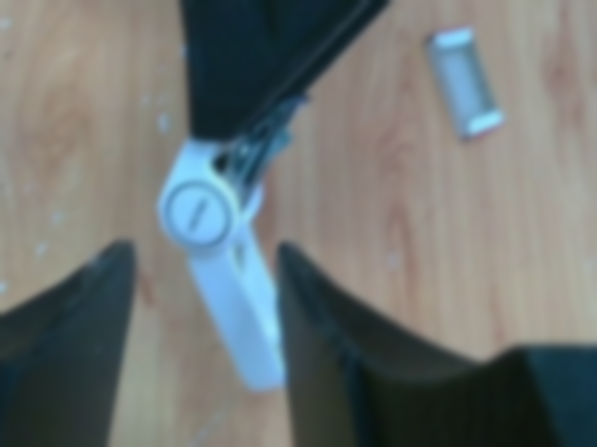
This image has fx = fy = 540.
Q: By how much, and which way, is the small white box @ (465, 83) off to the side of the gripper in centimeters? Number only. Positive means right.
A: +16.4
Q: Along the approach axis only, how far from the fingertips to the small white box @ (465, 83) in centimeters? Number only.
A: 19.9
